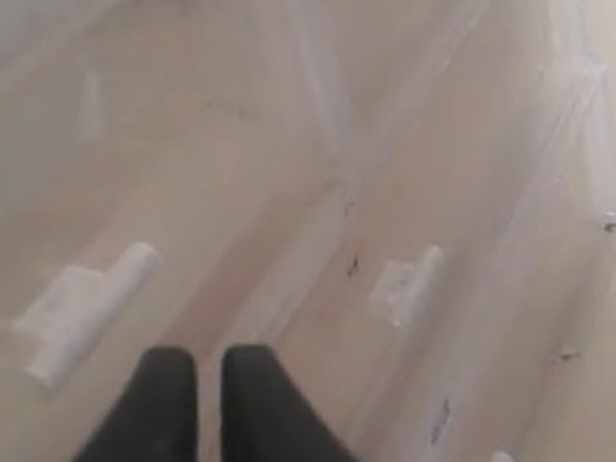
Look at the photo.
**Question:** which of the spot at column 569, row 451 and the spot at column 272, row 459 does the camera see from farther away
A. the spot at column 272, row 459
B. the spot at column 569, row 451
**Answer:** B.

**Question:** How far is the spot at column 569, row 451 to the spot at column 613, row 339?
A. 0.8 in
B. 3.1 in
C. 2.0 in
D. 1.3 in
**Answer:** C.

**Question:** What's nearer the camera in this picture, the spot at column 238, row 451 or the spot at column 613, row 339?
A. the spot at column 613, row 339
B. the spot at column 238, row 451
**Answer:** B.

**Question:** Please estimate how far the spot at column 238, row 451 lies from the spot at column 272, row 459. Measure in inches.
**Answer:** 0.2 in

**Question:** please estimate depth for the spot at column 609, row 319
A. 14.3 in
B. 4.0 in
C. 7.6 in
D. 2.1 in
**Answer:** A.

